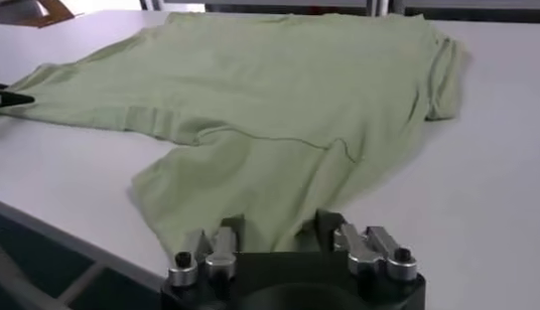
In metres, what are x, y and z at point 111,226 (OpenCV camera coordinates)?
(-0.118, 0.053, 0.249)

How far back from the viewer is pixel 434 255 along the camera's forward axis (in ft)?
0.669

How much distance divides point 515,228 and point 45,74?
57.5cm

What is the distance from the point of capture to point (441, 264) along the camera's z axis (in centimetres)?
19.9

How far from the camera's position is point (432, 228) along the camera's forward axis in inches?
8.63

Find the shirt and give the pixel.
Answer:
(270, 83)

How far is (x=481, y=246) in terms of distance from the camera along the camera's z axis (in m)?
0.204

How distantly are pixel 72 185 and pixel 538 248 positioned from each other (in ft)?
1.135

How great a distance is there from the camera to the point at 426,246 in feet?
0.688

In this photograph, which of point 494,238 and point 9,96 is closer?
point 494,238

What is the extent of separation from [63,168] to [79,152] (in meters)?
0.024

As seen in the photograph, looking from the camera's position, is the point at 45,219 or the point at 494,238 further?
the point at 45,219

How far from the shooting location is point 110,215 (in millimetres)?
258

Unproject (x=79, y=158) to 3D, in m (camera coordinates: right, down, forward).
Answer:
(-0.182, 0.003, 0.318)

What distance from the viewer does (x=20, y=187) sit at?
0.294 meters

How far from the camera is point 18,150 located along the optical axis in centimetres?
34.0

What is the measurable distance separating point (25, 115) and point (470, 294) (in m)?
0.473
